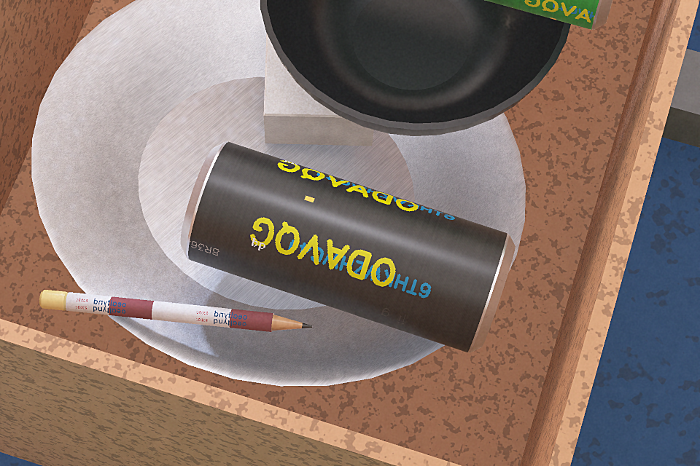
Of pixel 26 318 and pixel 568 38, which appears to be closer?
pixel 26 318

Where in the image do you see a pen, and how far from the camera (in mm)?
(166, 312), 673 mm

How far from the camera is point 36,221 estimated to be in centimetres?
82.5

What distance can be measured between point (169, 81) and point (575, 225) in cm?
22.0

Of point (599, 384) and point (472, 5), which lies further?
point (599, 384)

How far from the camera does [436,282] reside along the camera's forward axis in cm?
66.2

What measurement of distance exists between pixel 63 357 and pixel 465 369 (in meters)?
0.277

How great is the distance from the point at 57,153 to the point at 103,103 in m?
0.040

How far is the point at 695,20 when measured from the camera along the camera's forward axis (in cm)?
87.8

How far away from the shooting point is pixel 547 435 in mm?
629

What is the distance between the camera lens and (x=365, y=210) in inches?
26.37

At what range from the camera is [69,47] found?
2.806ft

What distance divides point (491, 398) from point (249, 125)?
0.178 m

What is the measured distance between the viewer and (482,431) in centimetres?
78.9

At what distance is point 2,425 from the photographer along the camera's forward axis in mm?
721

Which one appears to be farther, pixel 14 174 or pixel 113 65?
pixel 14 174

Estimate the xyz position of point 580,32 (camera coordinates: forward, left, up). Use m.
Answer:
(0.870, -0.123, 0.107)

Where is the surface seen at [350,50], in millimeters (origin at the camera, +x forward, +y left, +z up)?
(735, 0, 82)
